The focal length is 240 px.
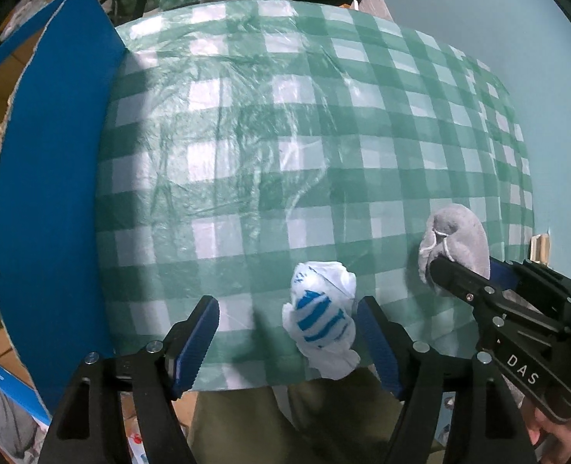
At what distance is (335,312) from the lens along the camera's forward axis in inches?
5.49

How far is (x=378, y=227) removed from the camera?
19.4 centimetres

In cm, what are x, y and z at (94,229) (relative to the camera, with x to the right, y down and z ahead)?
(-16.2, -0.3, 15.3)

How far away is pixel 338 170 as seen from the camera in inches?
7.36

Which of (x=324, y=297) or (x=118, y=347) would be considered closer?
(x=324, y=297)

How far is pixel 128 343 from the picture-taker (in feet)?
0.53

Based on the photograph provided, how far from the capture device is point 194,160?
169 millimetres

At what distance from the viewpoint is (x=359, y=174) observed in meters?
0.19

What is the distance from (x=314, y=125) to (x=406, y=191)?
0.10 meters

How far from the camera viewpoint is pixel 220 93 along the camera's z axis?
0.17m

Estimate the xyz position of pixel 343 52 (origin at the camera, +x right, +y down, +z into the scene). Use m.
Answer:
(0.059, -0.184, 0.185)

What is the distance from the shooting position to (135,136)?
0.523 ft

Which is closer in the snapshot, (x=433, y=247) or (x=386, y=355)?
(x=386, y=355)

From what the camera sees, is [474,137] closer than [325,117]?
No

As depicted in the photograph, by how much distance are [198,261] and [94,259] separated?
0.317 ft

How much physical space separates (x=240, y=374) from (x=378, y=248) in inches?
6.43

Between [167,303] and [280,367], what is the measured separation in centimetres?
11.0

